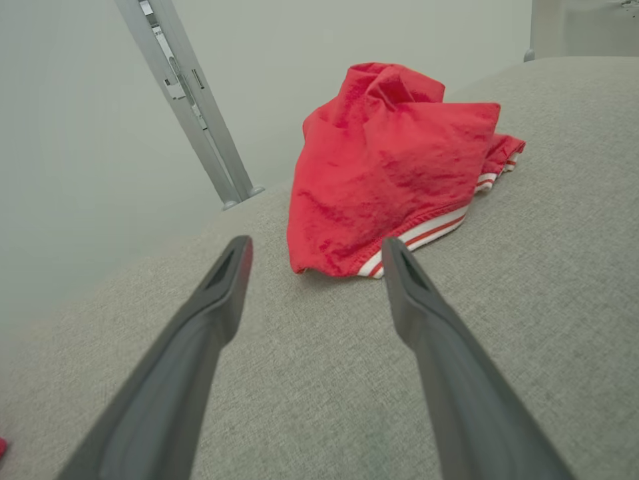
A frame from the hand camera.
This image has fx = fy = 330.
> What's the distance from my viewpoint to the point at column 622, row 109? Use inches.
Somewhere near 13.0 inches.
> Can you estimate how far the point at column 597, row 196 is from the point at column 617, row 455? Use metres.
Looks like 0.182 metres.
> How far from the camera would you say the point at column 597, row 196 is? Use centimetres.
That's 24.2 centimetres.
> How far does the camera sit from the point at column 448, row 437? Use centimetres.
Looks like 6.5 centimetres.
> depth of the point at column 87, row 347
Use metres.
0.265 metres.
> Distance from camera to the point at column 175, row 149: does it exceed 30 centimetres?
Yes
